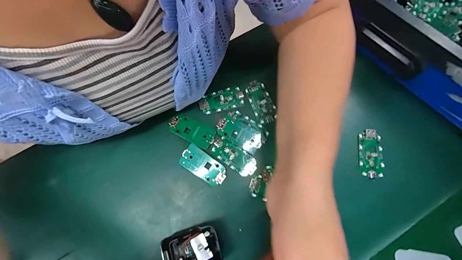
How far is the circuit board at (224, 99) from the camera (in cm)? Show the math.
Endpoints: (198, 106), (244, 94)
True span ≈ 6.7 cm
Span in the image = √((244 - 198)² + (106 - 94)²) = 48 px
Focal length ≈ 220 px
Distance = focal length × true span / span in the image = 220 × 6.7 / 48 = 30.7 cm
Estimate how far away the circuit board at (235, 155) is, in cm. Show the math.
Endpoints: (212, 142), (255, 171)
True span ≈ 6.9 cm
Span in the image = √((255 - 212)² + (171 - 142)²) = 52 px
Distance = focal length × true span / span in the image = 220 × 6.9 / 52 = 29.2 cm
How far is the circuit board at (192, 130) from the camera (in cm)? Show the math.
Endpoints: (170, 119), (212, 141)
True span ≈ 6.5 cm
Span in the image = √((212 - 170)² + (141 - 119)²) = 47 px
Distance = focal length × true span / span in the image = 220 × 6.5 / 47 = 30.4 cm
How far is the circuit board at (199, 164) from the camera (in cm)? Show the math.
Endpoints: (182, 151), (224, 179)
True span ≈ 6.6 cm
Span in the image = √((224 - 182)² + (179 - 151)²) = 50 px
Distance = focal length × true span / span in the image = 220 × 6.6 / 50 = 29.0 cm
